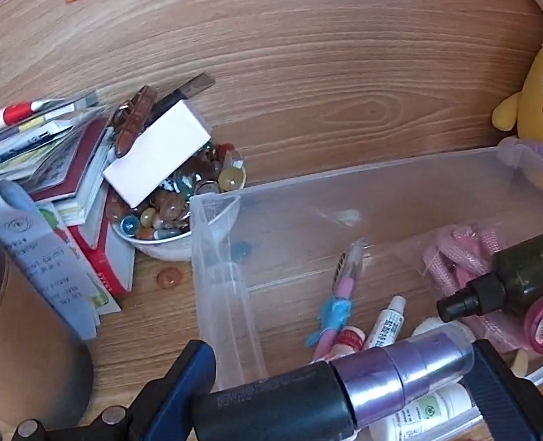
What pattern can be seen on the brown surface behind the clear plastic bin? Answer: Wavy wood grain
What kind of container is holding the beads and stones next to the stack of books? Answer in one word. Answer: Bowl
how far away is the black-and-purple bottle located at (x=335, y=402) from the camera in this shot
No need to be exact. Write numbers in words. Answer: eighty-two millimetres
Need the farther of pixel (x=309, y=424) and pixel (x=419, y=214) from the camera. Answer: pixel (x=419, y=214)
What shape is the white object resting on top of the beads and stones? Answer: It is a flat-sided rectangular block, like a small box.
